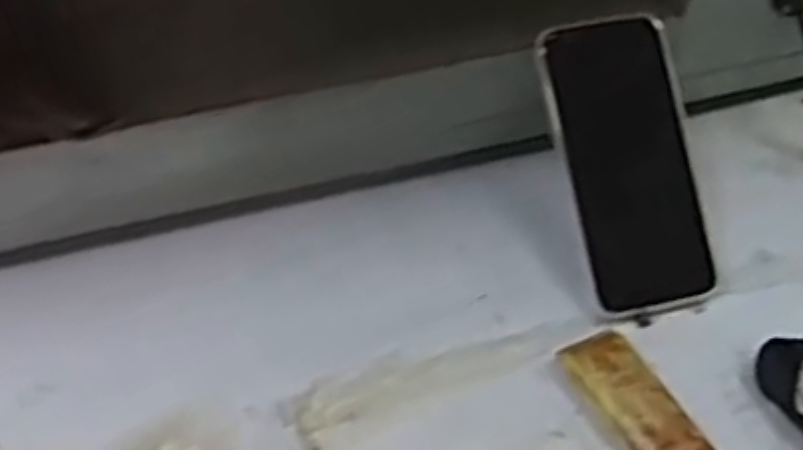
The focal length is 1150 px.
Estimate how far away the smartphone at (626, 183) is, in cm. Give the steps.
Edge pixels: (595, 22), (660, 308)
True span across the line of sight ≈ 16.4 cm
Apparent span = √((660 - 595)² + (308 - 22)²) = 293 px
Distance = focal length · true span / apparent span = 1150 · 16.4 / 293 = 64.4 cm
